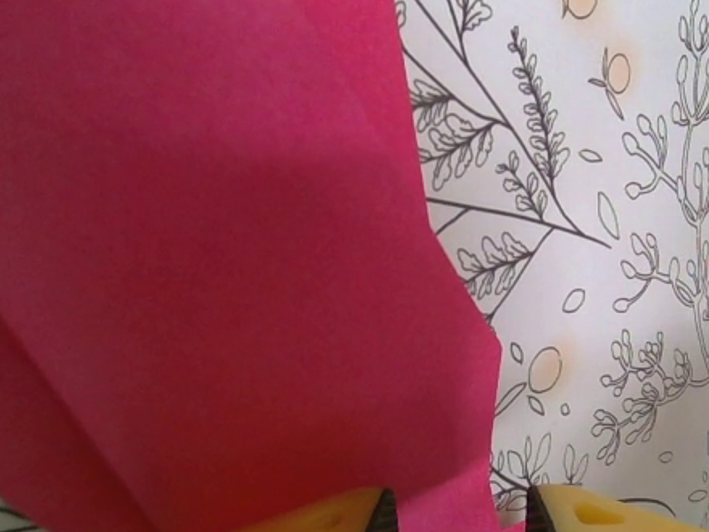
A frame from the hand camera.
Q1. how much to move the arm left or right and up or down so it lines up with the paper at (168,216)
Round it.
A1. left 3 centimeters; up 5 centimeters

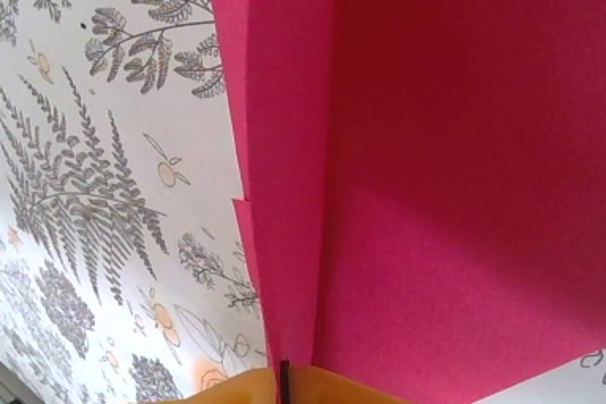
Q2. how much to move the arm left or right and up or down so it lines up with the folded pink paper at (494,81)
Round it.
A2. right 3 centimeters; up 4 centimeters

